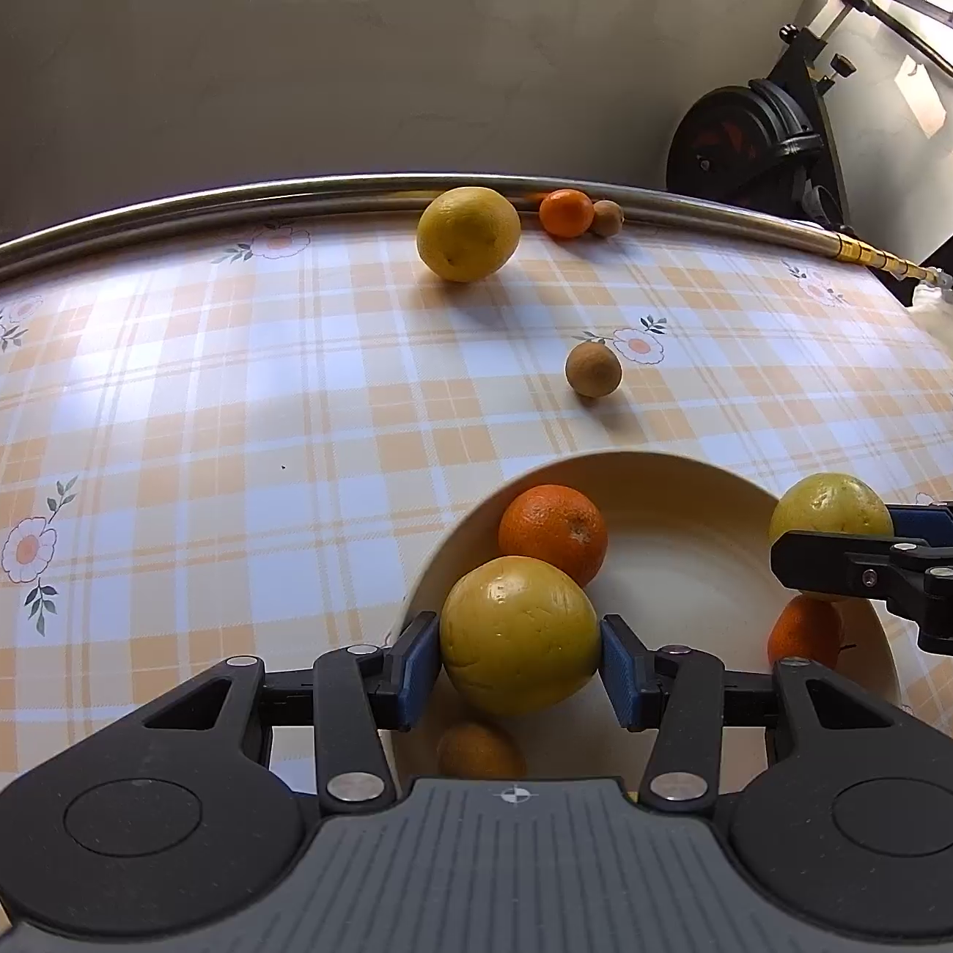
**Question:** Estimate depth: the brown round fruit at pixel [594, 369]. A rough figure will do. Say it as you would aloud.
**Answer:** ten inches

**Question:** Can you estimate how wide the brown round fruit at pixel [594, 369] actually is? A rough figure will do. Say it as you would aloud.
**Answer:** one inch

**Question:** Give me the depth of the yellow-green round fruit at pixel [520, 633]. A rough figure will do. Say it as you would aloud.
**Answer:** five inches

